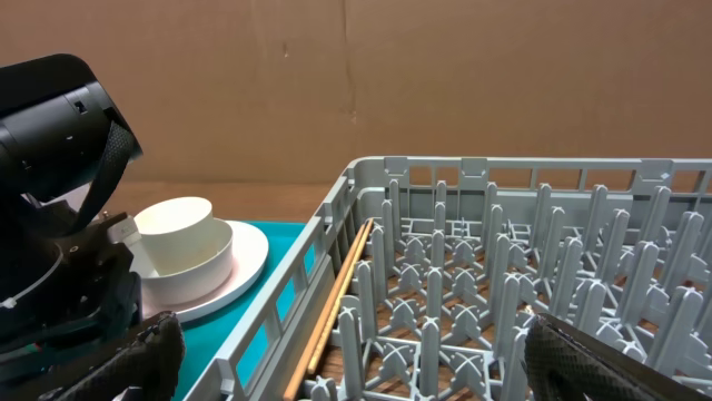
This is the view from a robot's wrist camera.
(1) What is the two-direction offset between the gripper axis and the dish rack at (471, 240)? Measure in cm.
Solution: 14 cm right / 15 cm down.
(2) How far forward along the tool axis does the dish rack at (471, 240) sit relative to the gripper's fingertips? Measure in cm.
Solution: 30 cm.
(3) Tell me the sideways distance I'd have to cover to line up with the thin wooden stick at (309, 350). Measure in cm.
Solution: 3 cm left.
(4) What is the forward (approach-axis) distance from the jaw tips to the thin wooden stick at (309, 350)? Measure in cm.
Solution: 14 cm.
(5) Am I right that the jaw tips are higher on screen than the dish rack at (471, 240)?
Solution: No.
